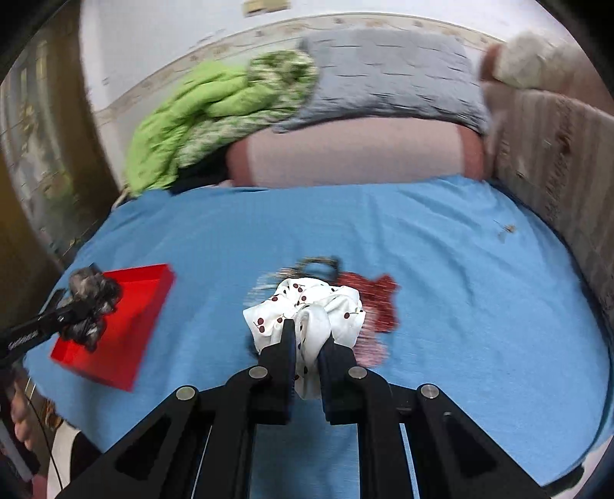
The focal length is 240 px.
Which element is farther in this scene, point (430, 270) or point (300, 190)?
point (300, 190)

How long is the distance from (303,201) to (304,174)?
13.4 cm

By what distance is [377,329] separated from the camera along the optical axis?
10.06 inches

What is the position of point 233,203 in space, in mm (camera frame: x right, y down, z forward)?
(-188, -165, 603)

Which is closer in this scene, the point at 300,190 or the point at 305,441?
the point at 305,441

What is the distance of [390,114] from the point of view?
532 mm

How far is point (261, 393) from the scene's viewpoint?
6.6 cm

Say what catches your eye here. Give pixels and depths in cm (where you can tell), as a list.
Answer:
- white cherry-print scrunchie (307,307)
- wall (505,18)
- tray (134,303): 34.5 cm

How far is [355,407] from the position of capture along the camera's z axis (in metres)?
0.061

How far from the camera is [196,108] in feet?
1.948

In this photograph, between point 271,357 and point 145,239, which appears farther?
point 145,239

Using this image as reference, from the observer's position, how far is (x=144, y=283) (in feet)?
1.266

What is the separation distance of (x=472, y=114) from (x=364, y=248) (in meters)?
0.581

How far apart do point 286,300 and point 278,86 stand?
63.2 cm

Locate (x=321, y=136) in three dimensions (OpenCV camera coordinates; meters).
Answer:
(0.052, -0.351, 0.577)

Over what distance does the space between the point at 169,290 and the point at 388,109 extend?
0.687m

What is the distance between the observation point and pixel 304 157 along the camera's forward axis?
1.985 ft

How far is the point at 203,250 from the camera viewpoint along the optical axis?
0.447 metres
